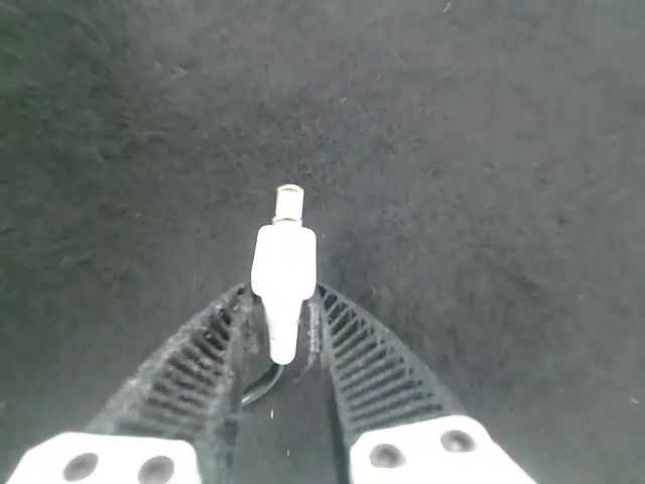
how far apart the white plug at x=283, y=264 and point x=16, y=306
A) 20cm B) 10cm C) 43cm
B
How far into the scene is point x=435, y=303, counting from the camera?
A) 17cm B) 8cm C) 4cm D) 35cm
A
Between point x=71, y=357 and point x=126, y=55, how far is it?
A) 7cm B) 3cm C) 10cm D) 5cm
C
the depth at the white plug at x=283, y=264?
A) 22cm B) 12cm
B
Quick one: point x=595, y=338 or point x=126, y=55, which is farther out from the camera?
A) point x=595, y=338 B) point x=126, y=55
A
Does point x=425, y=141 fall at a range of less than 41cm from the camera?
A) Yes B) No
A
